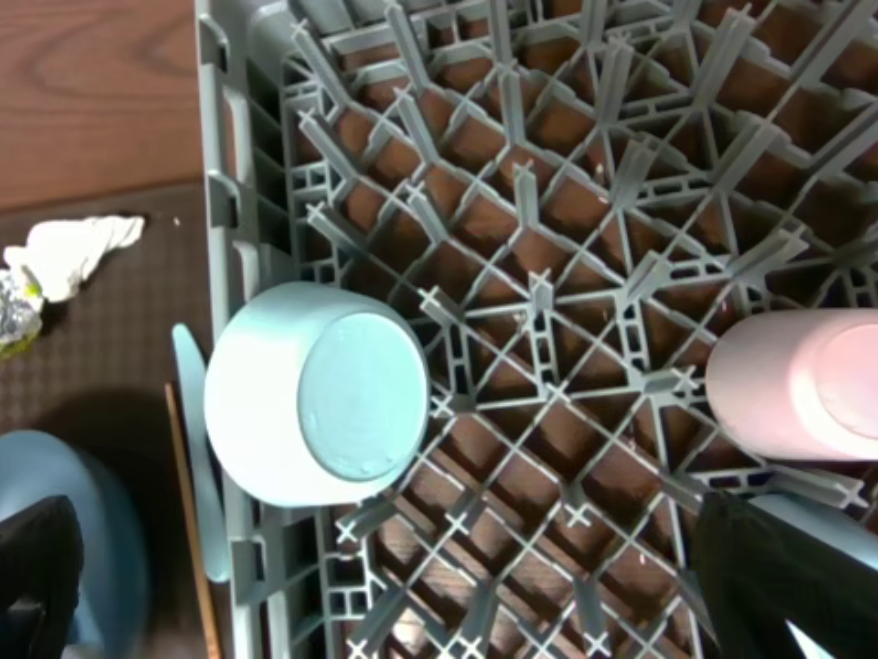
The pink cup at (833, 381) lies to the gripper's right.
The Euclidean distance from the gripper fingertips to the tray at (77, 390) is 405 mm.
The along-axis distance from the fingertips to the pink cup at (833, 381) works out to 126 mm.
